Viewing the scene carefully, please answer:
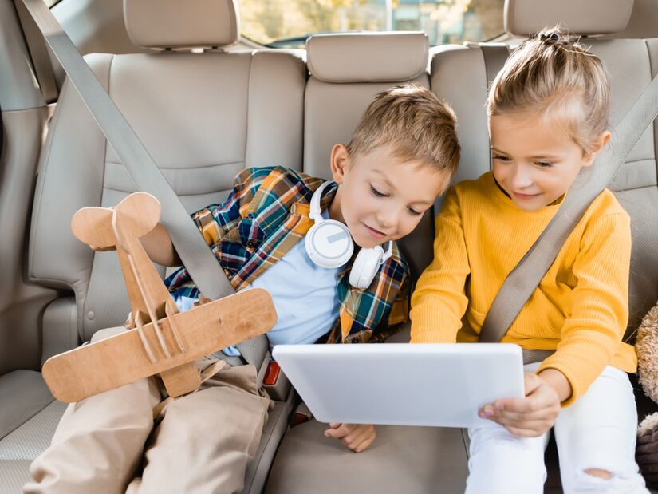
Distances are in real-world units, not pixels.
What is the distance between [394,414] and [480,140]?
0.82 metres

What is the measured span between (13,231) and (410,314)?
107 cm

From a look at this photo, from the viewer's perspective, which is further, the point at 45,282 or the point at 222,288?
the point at 45,282

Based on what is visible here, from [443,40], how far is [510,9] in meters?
2.53

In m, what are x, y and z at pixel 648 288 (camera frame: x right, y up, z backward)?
(0.76, -0.10, -1.51)

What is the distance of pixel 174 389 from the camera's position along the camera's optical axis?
1140 millimetres

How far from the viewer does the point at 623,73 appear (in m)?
1.62

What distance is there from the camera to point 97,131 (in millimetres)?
1723

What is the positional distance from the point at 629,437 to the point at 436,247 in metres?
0.53

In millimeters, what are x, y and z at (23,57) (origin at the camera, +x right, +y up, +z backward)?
(-824, 510, -1742)

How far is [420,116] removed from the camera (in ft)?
4.18

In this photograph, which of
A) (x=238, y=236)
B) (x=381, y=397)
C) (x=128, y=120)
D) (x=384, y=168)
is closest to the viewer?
(x=381, y=397)

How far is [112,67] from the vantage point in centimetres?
178

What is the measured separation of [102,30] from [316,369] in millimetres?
1737

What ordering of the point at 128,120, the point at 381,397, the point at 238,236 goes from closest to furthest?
1. the point at 381,397
2. the point at 238,236
3. the point at 128,120

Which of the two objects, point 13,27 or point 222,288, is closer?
point 222,288

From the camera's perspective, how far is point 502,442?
1.07 meters

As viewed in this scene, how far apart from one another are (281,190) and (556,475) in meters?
0.81

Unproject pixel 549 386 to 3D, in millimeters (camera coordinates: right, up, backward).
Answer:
(363, -230, -1045)

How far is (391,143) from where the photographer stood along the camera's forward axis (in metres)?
1.25

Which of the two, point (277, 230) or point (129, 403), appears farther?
point (277, 230)

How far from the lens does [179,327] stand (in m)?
1.08

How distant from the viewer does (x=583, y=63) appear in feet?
3.82
